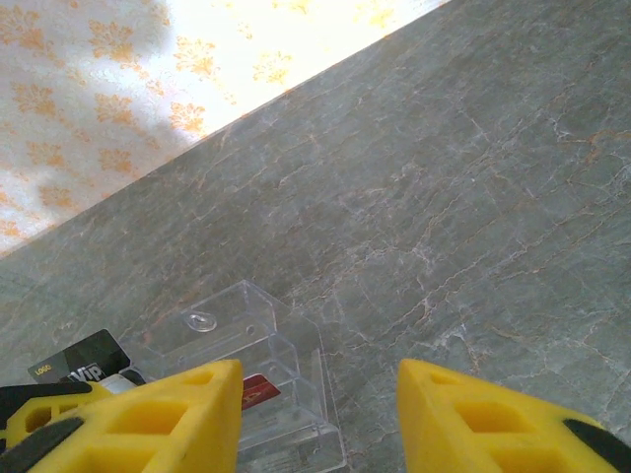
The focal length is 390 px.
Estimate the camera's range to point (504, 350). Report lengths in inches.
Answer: ~9.6in
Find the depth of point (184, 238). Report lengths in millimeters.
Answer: ~464mm
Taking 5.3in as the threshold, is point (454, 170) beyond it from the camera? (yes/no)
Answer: Yes
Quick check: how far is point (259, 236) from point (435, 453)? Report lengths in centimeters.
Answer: ~34.7cm
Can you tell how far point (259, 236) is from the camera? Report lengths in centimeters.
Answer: ~40.1cm
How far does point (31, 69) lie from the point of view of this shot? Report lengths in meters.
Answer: ~0.463m
